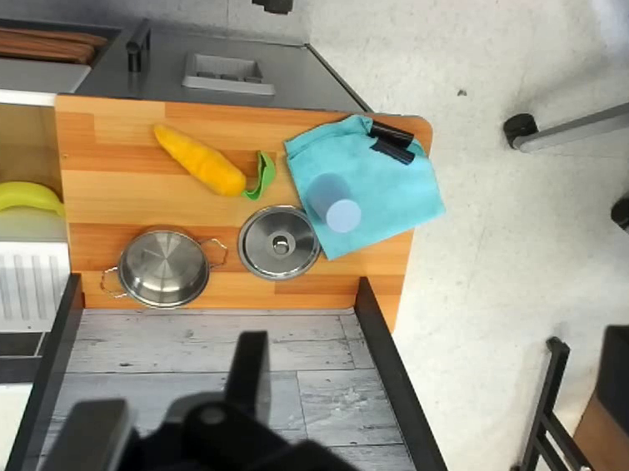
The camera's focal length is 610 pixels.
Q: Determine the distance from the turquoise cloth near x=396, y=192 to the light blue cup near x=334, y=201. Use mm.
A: About 77 millimetres.
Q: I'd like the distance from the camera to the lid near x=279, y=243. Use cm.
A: Roughly 70.8 centimetres from the viewpoint.
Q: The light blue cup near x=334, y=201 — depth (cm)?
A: It's about 61.5 centimetres away.
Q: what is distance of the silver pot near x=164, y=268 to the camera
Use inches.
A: Its depth is about 27.6 inches.
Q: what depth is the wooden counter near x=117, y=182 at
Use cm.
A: About 64.7 centimetres from the camera.
